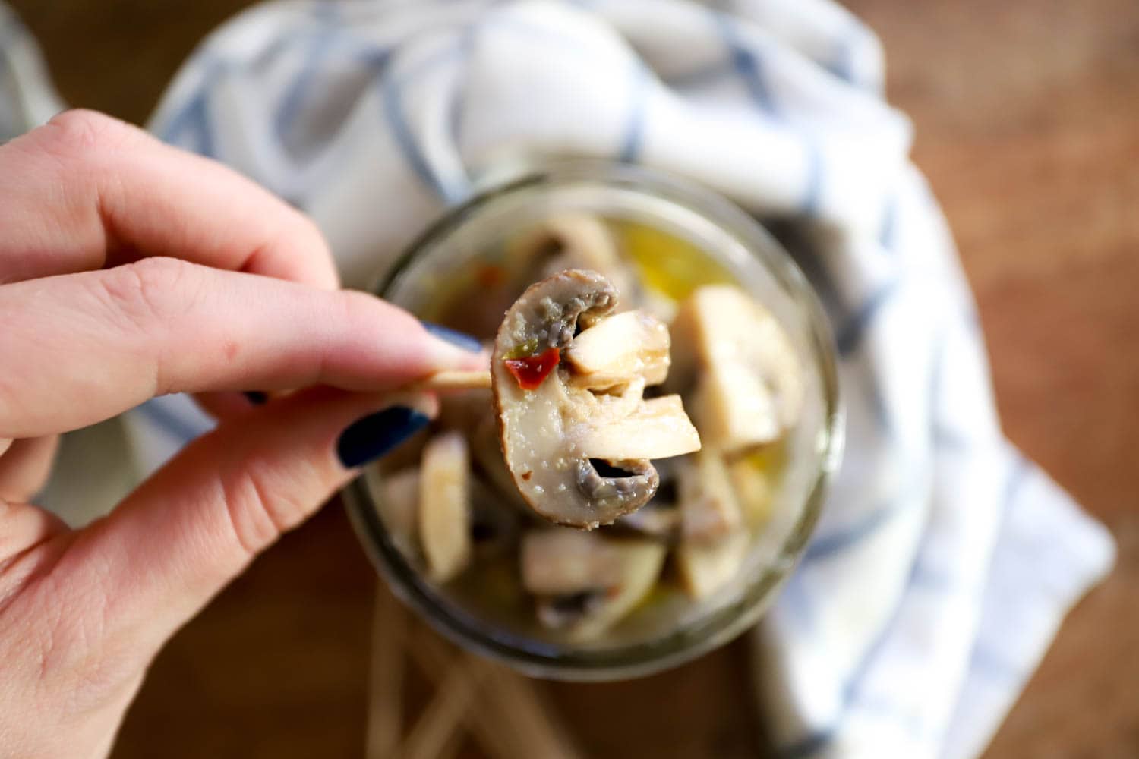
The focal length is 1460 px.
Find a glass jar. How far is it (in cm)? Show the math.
Pixel: (722, 257)
Edges: (622, 676), (626, 166)
Span in the image = sqrt((626 - 622)^2 + (676 - 166)^2) = 510 px
Real span: about 9.7 cm
Depth = focal length * real span / span in the image = 1460 * 9.7 / 510 = 27.8 cm
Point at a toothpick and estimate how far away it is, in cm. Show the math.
Pixel: (453, 381)
Edges: (405, 385), (490, 379)
Span in the image = sqrt((490 - 405)^2 + (385 - 379)^2) = 85 px
Real span: about 1.3 cm
Depth = focal length * real span / span in the image = 1460 * 1.3 / 85 = 22.3 cm
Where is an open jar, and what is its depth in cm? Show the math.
Pixel: (654, 554)
Edges: (581, 677), (626, 168)
Span in the image = sqrt((626 - 581)^2 + (677 - 168)^2) = 511 px
Real span: about 9.6 cm
Depth = focal length * real span / span in the image = 1460 * 9.6 / 511 = 27.4 cm
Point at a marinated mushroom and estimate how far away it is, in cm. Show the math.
Pixel: (573, 415)
Edges: (541, 281), (612, 520)
Span in the image = sqrt((612 - 541)^2 + (520 - 281)^2) = 249 px
Real span: about 3.3 cm
Depth = focal length * real span / span in the image = 1460 * 3.3 / 249 = 19.3 cm
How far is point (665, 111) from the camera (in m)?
0.30
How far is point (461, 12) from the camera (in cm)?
31.7
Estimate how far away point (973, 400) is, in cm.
31.1
